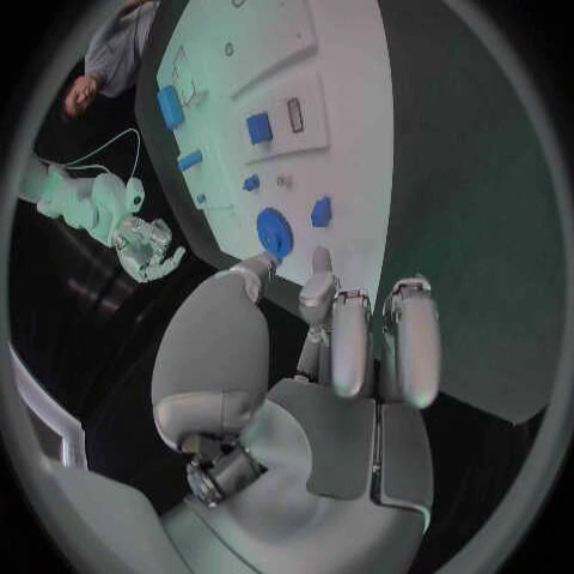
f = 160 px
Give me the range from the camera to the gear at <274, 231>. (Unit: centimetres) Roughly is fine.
It's 20 cm away.
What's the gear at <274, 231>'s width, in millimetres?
Around 58 mm across.
